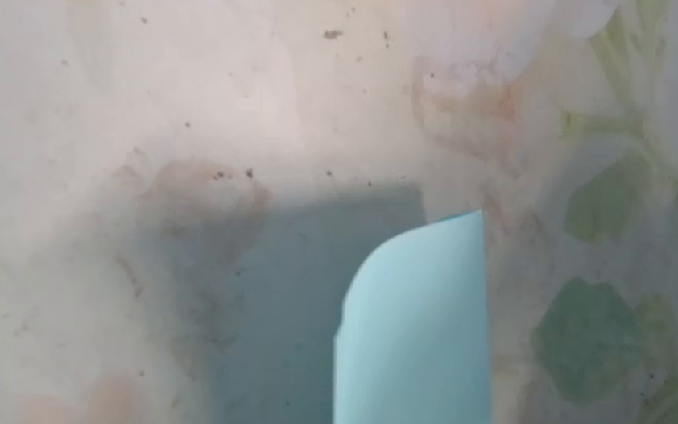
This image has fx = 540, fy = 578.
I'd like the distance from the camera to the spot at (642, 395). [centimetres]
15.5 centimetres

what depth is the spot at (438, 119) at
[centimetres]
11.5 centimetres

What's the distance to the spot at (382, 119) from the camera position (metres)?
0.106 metres

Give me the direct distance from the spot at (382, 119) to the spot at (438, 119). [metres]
0.015 metres

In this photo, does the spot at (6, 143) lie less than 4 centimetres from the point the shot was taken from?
No

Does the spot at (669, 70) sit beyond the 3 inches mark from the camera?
Yes

